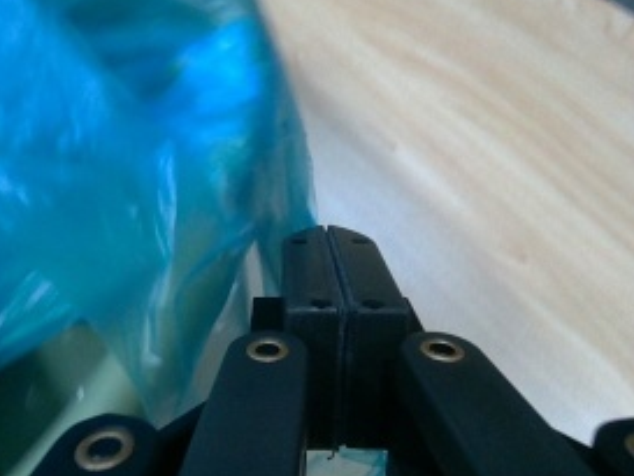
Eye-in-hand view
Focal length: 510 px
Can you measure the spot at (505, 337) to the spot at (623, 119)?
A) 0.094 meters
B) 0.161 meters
B
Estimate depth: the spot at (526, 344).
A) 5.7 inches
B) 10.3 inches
B
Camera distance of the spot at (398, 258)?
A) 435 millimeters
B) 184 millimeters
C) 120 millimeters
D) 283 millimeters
D
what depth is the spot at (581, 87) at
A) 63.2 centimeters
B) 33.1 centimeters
B
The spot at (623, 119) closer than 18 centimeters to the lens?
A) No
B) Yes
A
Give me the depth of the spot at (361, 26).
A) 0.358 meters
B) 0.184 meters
A
